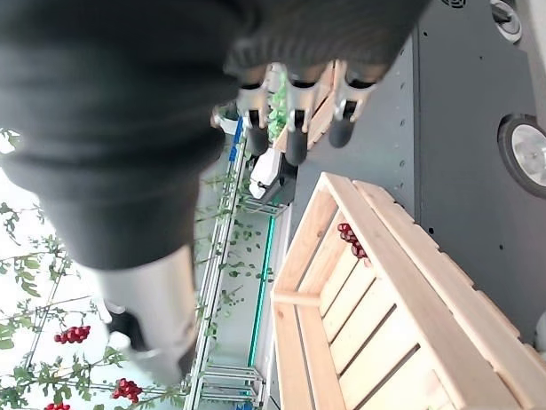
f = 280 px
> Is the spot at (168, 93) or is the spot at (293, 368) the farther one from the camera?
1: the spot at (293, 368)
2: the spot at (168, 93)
1
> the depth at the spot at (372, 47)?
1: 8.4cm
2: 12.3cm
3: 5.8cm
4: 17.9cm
1
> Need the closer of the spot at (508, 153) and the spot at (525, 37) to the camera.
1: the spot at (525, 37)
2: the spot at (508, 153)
2
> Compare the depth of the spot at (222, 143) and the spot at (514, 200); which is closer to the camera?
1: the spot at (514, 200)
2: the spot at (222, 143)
2
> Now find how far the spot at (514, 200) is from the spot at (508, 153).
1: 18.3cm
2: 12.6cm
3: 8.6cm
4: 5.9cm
3
